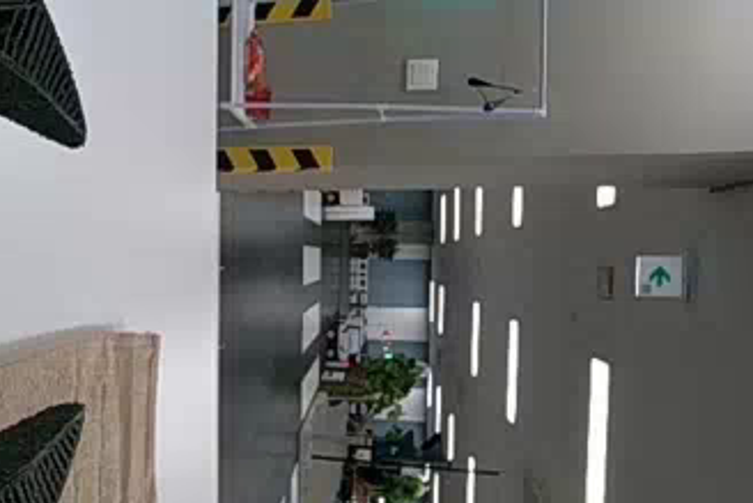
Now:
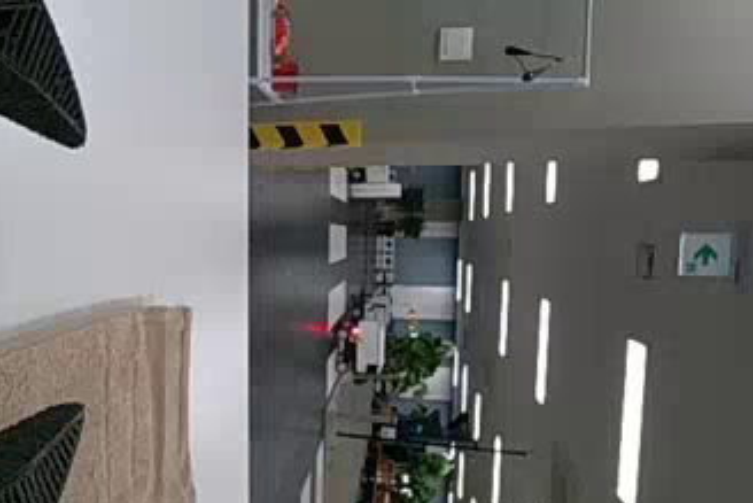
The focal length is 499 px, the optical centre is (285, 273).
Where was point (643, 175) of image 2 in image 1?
[602, 201]
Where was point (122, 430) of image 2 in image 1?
[90, 447]
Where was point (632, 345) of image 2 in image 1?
[595, 364]
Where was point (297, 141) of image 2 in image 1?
[270, 164]
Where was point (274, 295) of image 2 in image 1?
[247, 314]
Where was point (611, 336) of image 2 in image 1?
[577, 355]
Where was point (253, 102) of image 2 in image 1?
[224, 126]
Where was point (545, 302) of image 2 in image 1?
[514, 322]
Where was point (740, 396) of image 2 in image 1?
[695, 411]
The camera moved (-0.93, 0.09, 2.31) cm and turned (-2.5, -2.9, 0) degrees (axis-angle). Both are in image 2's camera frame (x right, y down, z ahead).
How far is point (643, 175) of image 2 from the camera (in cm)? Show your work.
In image 1: (602, 201)
Lens distortion: small
With the camera's turn undone = (602, 201) rotated by (2.5, 2.9, 0) degrees = (641, 176)
Shift in x = 641 − 643 = -2 px, too small to triangulate
Estimated depth ≈ 357.2 cm
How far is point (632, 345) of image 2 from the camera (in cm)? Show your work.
In image 1: (595, 364)
Lens distortion: small
With the camera's turn undone = (595, 364) rotated by (2.5, 2.9, 0) degrees = (629, 344)
Shift in x = 629 − 632 = -3 px, too small to triangulate
Estimated depth ≈ 364.4 cm
